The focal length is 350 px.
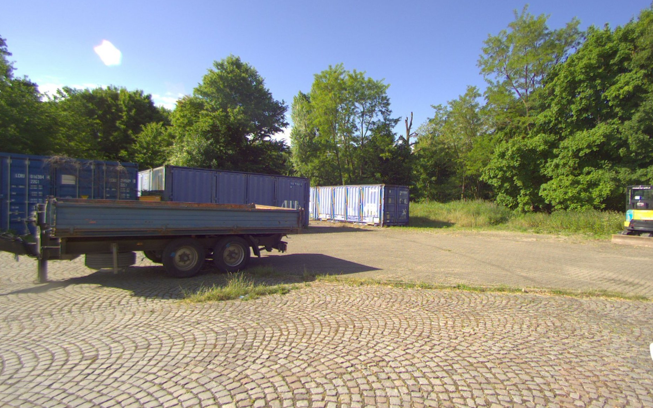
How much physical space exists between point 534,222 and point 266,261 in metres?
19.9

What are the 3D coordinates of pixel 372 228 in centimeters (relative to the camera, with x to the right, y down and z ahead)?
(232, 120, 1748)

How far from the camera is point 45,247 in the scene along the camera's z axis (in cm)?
608

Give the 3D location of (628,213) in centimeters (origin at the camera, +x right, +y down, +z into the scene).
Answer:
(1372, 39, 1554)

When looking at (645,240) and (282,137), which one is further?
(282,137)

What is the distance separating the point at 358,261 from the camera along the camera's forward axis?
880 cm

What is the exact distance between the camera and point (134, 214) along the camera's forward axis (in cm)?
612

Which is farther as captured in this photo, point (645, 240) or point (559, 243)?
point (645, 240)

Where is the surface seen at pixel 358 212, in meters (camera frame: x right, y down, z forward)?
(2.17, 0.57, 23.30)

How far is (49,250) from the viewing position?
6.06 m

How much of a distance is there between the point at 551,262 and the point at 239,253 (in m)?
8.40

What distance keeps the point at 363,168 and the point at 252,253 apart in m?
29.2

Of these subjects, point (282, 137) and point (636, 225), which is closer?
point (636, 225)

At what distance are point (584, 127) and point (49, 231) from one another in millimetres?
35890

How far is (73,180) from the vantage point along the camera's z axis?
11.8m

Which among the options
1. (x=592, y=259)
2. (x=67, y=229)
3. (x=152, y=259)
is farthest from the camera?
(x=592, y=259)

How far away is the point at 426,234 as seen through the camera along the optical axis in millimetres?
15248

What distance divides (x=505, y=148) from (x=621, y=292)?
1016 inches

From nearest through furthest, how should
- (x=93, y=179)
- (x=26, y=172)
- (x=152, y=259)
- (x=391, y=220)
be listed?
(x=152, y=259) < (x=26, y=172) < (x=93, y=179) < (x=391, y=220)

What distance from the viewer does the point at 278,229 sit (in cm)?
790

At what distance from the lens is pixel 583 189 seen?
2442 cm

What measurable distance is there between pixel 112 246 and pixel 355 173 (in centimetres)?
3659

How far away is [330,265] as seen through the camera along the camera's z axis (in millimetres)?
8065
